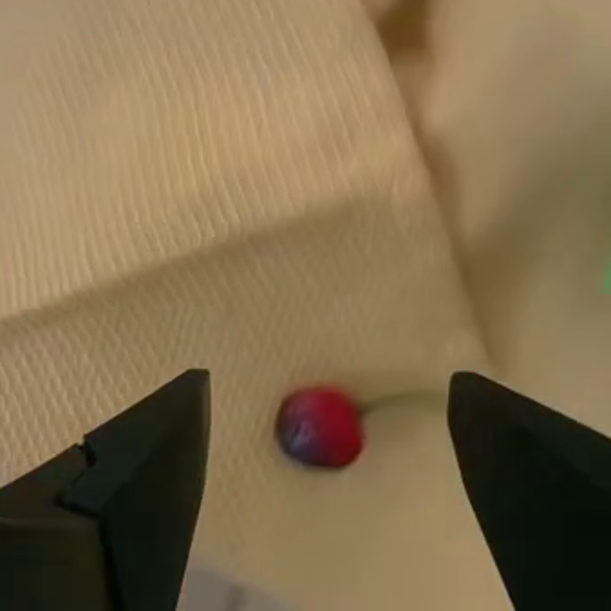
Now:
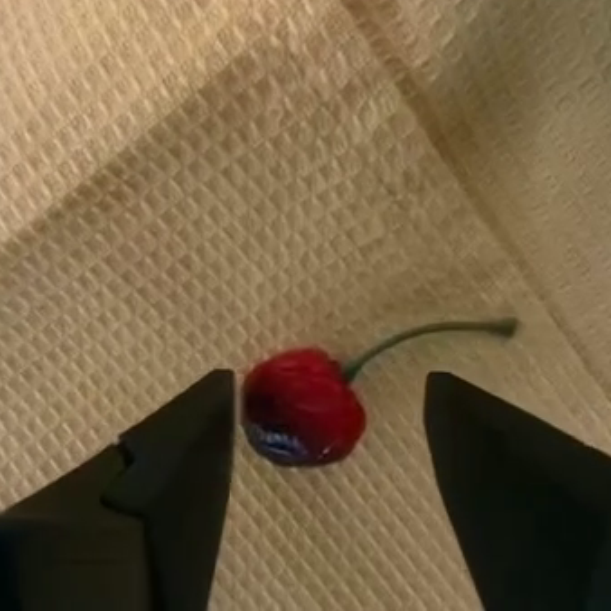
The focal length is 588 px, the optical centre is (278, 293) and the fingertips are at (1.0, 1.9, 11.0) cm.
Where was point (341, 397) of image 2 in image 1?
[353, 424]
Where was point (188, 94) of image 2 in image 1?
[317, 208]
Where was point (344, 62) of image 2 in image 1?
[422, 218]
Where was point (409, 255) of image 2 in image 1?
[425, 342]
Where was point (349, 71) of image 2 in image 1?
[423, 224]
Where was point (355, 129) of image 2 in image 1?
[415, 258]
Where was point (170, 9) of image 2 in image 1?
[322, 154]
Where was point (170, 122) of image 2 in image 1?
[300, 220]
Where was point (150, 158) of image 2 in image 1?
[278, 238]
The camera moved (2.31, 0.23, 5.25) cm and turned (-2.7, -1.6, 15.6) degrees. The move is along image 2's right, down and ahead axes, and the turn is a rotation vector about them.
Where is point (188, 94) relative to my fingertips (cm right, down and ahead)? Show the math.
Match in image 1: (317, 208)
Lens distortion: small
With the camera's turn undone = (317, 208) rotated by (2.7, 1.6, -15.6) degrees = (305, 170)
Disparity in x = 305 - 188 = 117 px
Pixels from centre = 305 - 278 = 27 px
Depth = (focal length · move right - pixels from centre · move ahead) / disparity = (588 · 2.31 - 27 · 5.25) / 117 = (1358.28 - 141.75) / 117 = 1216.53 / 117 = 10.4 cm
Right of the camera = (x - centre x) · depth / focal length = (188 - 278) · 10.4 / 588 = -1.6 cm
Down from the camera = (y - centre y) · depth / focal length = (94 - 293) · 10.4 / 588 = -3.5 cm
From the fingertips = (right, down, depth) - fingertips = (-1.6, -3.5, 10.4) - (1.0, 1.9, 11.0) = (-2.6, -5.4, -0.6) cm
Is that point where the fingertips would close? no
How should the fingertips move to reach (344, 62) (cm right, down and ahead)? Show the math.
Match in image 1: (422, 218)
Lens distortion: small
With the camera's turn undone = (422, 218) rotated by (2.7, 1.6, -15.6) degrees = (411, 150)
Disparity in y = 150 - 62 = 88 px
Pixels from centre = 150 - 293 = -143 px
Depth = (focal length · move down - pixels from centre · move ahead) / disparity = (588 · 0.23 - (-143) · 5.25) / 88 = (135.24 - (-750.75)) / 88 = 885.99 / 88 = 10.1 cm
Right of the camera = (x - centre x) · depth / focal length = (344 - 278) · 10.1 / 588 = 1.1 cm
Down from the camera = (y - centre y) · depth / focal length = (62 - 293) · 10.1 / 588 = -4.0 cm
From the fingertips = (right, down, depth) - fingertips = (1.1, -4.0, 10.1) - (1.0, 1.9, 11.0) = (0.1, -5.9, -0.9) cm
Is that point where the fingertips would close? no
